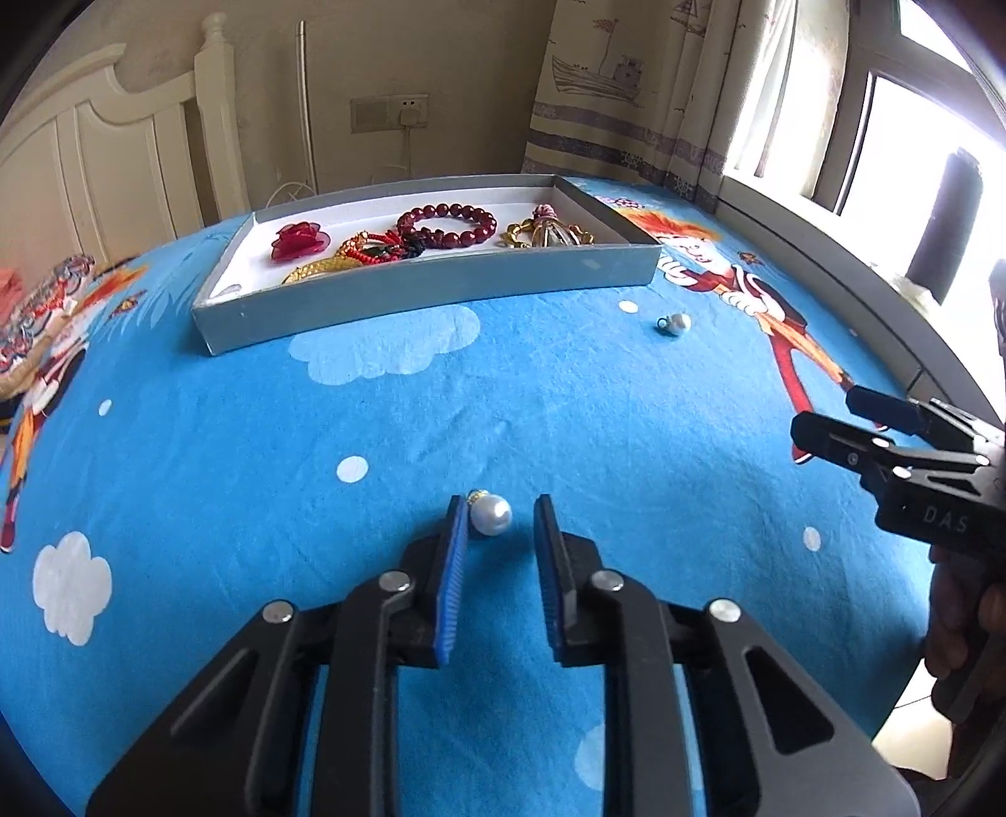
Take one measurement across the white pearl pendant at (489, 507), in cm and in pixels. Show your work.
True size ≈ 1.5 cm
Edge pixels: (487, 491), (494, 536)
Size in pixels = √((494 - 487)² + (536 - 491)²) = 46 px
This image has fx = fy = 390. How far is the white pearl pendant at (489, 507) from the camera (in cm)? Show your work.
Distance from the camera = focal length × true size / size in pixels = 390 × 1.5 / 46 = 12.7 cm
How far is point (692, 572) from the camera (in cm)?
12.0
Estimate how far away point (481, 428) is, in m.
0.16
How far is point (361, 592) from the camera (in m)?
0.07
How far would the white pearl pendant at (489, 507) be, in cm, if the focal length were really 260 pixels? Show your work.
Distance from the camera = focal length × true size / size in pixels = 260 × 1.5 / 46 = 8.5 cm
